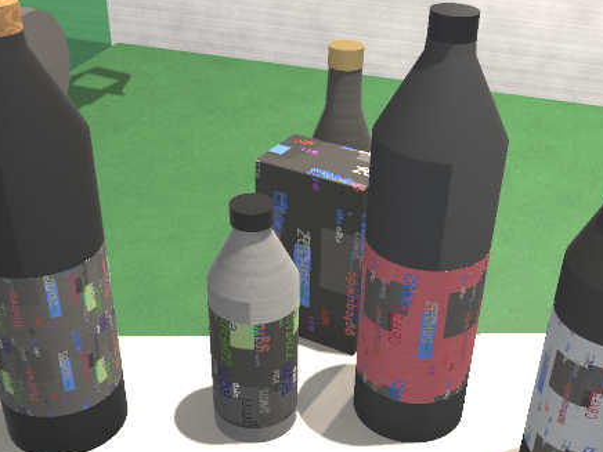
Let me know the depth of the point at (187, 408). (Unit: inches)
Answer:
25.0
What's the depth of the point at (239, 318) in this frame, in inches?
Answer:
21.5
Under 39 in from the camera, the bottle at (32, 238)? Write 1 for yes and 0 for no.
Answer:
1
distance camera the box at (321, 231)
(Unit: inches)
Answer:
25.7
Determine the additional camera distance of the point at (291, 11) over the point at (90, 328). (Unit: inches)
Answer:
29.9
